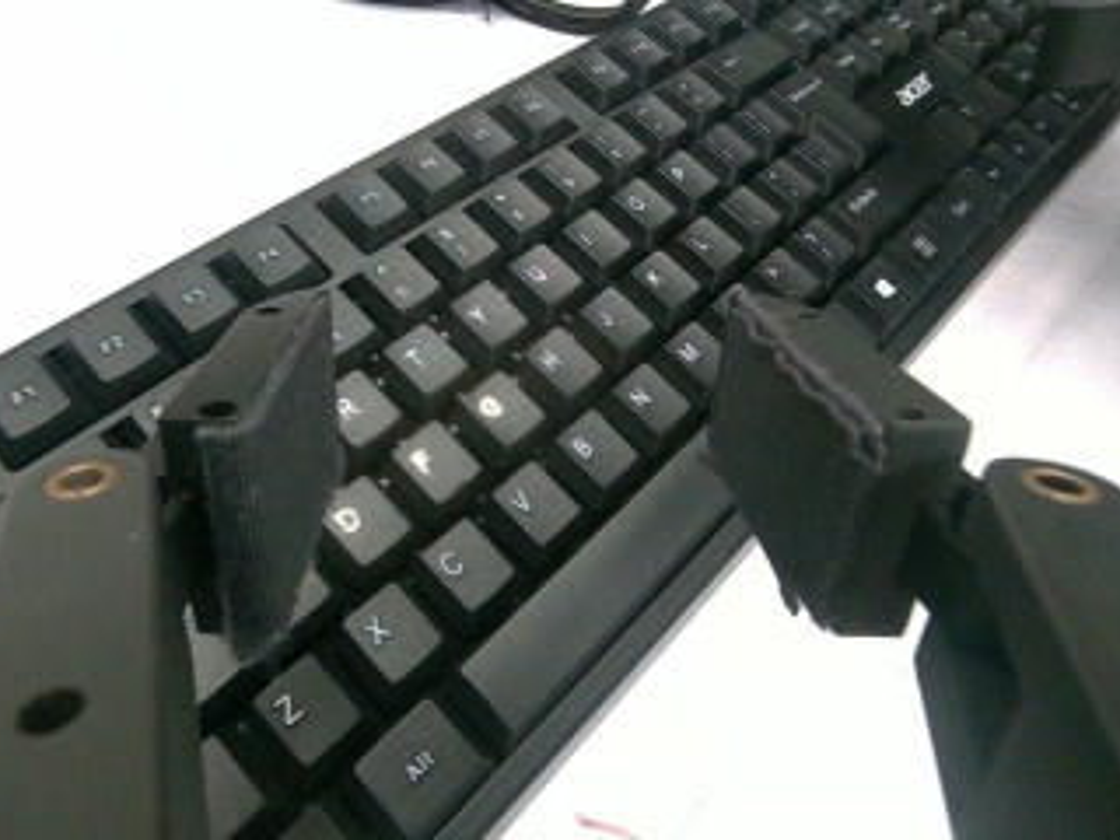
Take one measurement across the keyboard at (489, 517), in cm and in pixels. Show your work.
Real size ≈ 13.1 cm
Edges: (313, 190), (595, 713)
Apparent size = √((595 - 313)² + (713 - 190)²) = 594 px
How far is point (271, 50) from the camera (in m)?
0.231
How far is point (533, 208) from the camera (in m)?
0.185
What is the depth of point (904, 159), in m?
0.224
